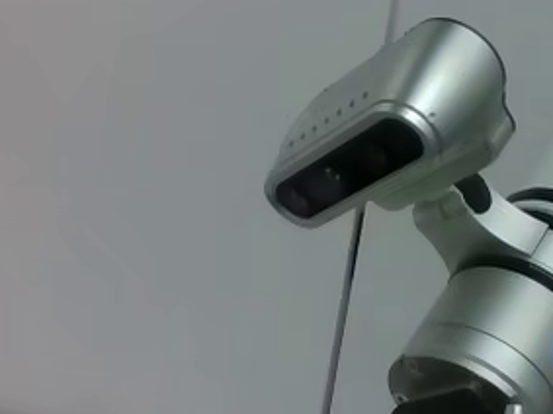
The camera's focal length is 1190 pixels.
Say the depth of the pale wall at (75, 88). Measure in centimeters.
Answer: 89.3 centimeters
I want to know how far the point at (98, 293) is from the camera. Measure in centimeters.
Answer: 89.5 centimeters
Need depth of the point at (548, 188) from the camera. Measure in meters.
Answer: 0.490 meters
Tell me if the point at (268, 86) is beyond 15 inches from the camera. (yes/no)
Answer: yes
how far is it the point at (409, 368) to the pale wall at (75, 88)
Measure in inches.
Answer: 19.7 inches
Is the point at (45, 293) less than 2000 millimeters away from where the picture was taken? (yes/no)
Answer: yes
